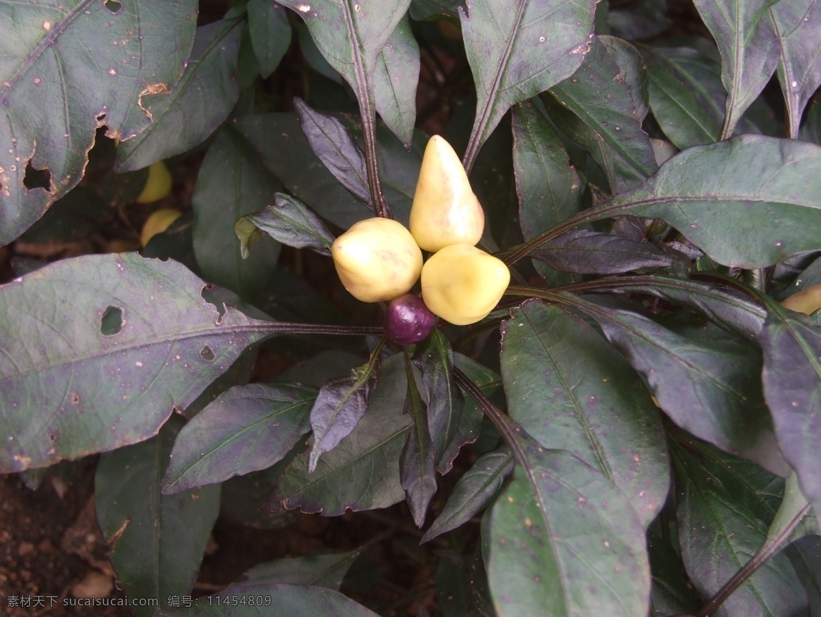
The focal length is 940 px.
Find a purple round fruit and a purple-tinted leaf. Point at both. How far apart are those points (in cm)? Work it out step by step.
Purple round fruit: pixel (408, 320), depth ≈ 21.0 cm
Purple-tinted leaf: pixel (417, 453), depth ≈ 21.7 cm
Offset across the image ≈ 3.1 cm
Depth offset = 21.7 - 21.0 = 0.7 cm
Total distance = √(offset across the image² + depth offset²) = √(3.1² + 0.7²) = 3.2 cm
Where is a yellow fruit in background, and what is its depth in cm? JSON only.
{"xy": [444, 201], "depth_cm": 20.6}
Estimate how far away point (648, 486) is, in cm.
21.0
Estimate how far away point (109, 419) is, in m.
0.212
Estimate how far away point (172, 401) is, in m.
0.220
